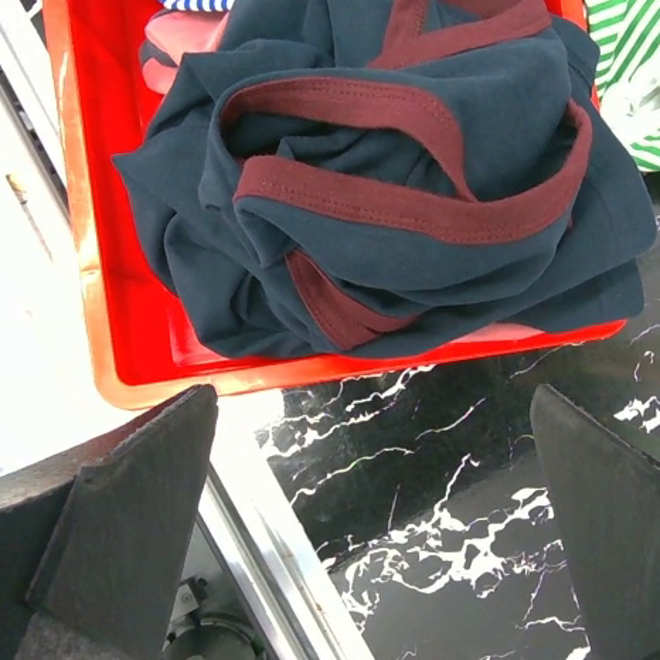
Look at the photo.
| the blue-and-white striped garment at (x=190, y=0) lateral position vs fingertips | left 107 mm |
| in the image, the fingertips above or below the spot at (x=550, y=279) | below |
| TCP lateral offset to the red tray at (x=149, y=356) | left 132 mm |
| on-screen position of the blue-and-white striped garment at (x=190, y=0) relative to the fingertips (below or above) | above |
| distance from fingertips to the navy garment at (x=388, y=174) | 111 mm |
